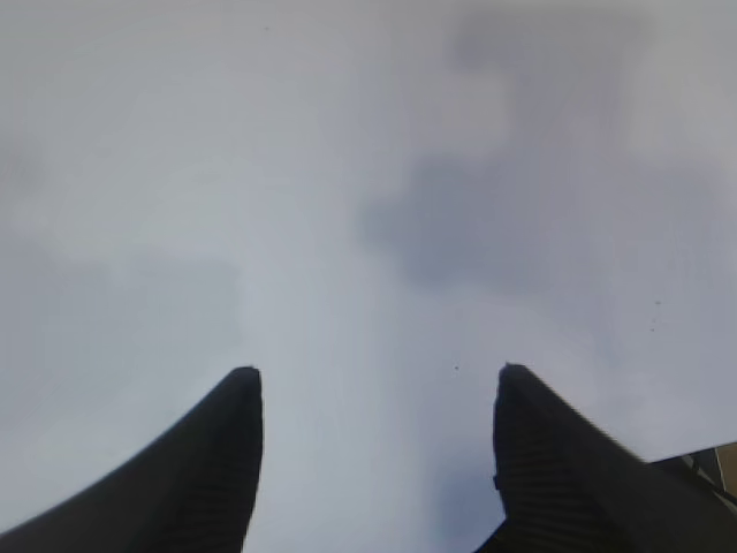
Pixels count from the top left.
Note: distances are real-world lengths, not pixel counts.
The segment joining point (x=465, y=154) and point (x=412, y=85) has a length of 45 mm.
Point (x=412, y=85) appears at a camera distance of 293 mm.
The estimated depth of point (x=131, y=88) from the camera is 286 mm.
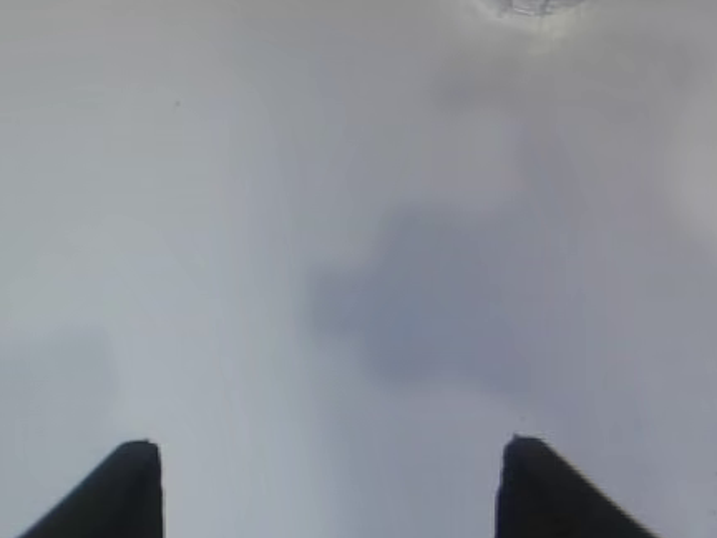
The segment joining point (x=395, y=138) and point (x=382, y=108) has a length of 13 mm.
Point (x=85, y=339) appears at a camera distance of 288 mm.
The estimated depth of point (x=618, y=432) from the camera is 298 mm.
